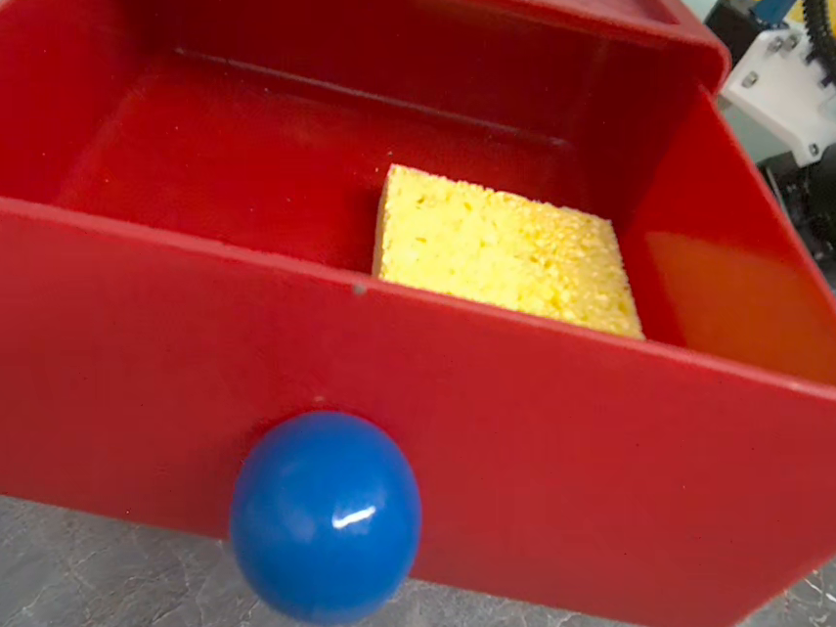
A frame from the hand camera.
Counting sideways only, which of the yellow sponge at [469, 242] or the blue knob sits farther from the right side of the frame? the blue knob
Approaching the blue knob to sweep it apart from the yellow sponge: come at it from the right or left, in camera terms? right
